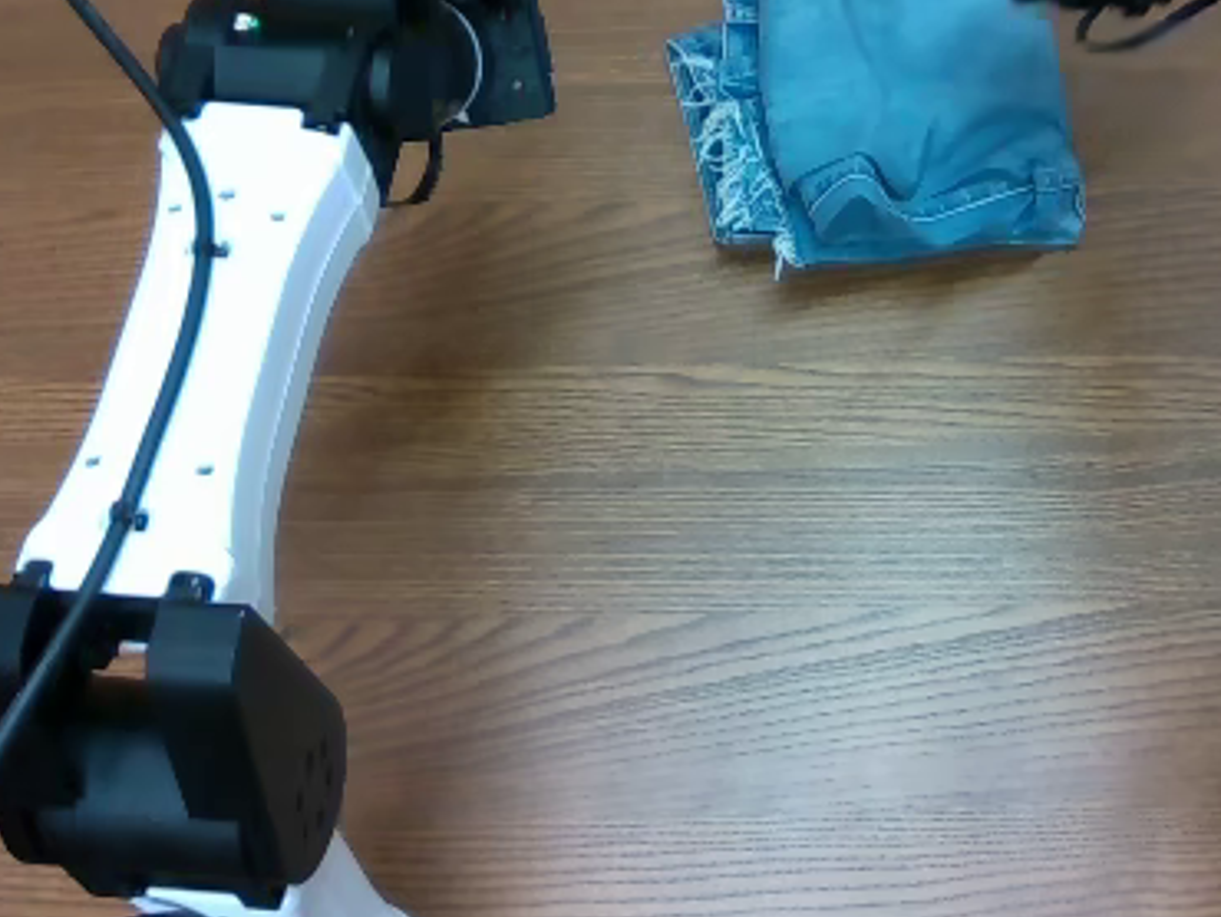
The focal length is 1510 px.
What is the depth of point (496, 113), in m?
0.707
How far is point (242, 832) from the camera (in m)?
0.463
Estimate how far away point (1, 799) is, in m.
0.456
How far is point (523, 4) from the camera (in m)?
0.692
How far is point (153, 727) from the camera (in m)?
0.473
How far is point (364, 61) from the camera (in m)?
0.526
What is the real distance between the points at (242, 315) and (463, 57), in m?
0.222
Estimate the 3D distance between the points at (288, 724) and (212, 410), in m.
0.099
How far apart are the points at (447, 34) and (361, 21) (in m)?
0.119
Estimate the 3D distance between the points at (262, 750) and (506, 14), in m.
0.379
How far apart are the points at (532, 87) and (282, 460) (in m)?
0.268
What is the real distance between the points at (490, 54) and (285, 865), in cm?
38.0
